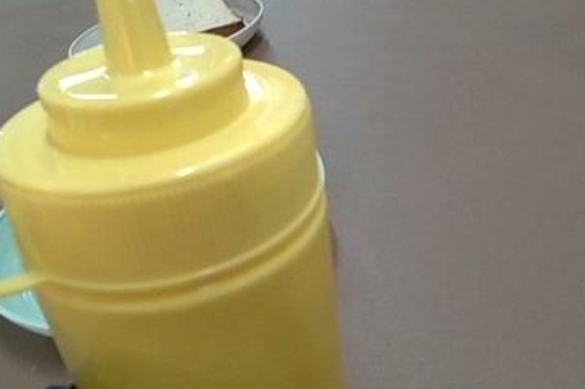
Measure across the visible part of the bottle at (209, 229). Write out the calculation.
Physical size ~ 5.5 cm
Endpoints: (20, 249), (326, 217)
Size in the image = sqrt((326 - 20)**2 + (249 - 217)**2) = 308 px
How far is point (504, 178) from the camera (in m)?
0.367
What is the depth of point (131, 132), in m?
0.102
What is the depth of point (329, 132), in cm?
44.7
